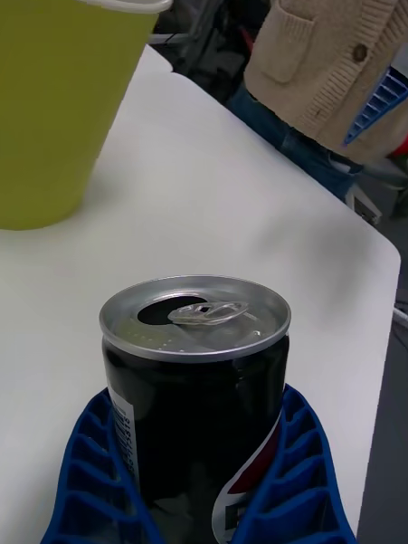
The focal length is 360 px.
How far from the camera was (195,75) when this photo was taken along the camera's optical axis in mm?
2798

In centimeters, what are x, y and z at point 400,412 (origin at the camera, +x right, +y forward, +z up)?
(87.6, 157.3, -62.6)

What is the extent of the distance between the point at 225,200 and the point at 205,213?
0.057m

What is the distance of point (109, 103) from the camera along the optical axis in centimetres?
29.1

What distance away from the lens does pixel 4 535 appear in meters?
0.223

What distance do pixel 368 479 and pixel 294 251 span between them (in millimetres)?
1192

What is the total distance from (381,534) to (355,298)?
112.6 centimetres

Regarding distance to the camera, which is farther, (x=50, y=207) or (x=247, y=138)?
(x=247, y=138)

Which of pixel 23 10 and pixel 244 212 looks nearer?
pixel 23 10

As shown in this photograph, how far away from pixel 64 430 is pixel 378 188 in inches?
111.34

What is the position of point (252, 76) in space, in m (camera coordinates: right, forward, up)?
(0.097, 0.707, 0.388)

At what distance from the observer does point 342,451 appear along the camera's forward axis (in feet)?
1.227

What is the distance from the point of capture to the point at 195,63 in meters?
2.806

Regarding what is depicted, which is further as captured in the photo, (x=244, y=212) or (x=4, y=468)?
(x=244, y=212)

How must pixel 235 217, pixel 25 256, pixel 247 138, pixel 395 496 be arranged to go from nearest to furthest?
pixel 25 256 → pixel 235 217 → pixel 247 138 → pixel 395 496

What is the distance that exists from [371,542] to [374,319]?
1.072 m

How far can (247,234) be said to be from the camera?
20.61 inches

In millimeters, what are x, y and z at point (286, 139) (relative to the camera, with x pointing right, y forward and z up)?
(166, 720, 267)

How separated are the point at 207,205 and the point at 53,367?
31.5 centimetres

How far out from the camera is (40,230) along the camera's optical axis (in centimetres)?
36.9

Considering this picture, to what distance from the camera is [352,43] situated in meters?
0.558

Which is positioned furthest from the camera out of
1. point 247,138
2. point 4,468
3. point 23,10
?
point 247,138

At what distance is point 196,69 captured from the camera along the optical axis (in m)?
2.805
